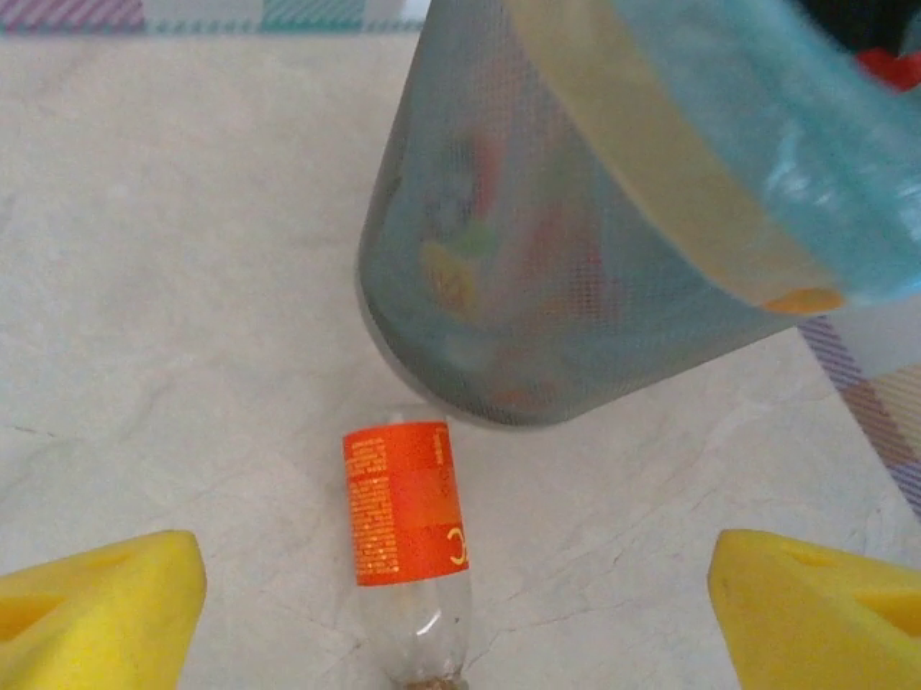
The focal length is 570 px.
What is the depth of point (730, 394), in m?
0.47
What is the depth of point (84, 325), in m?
0.31
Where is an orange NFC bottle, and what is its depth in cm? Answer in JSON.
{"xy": [407, 525], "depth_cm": 27.1}
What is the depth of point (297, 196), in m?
0.39
